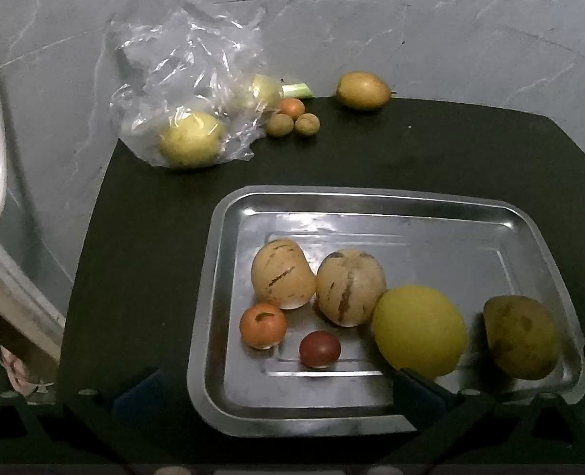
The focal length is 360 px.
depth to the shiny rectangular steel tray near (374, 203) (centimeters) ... 30.5
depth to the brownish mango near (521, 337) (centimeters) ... 18.3
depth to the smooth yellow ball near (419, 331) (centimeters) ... 18.7
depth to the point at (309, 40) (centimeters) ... 40.0
